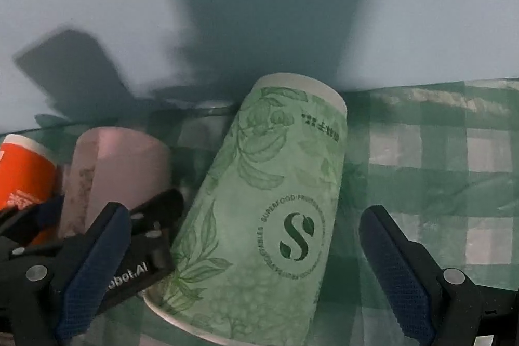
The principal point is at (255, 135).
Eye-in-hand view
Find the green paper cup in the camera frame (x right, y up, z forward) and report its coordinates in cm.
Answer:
(0.3, -4.7, 12.0)
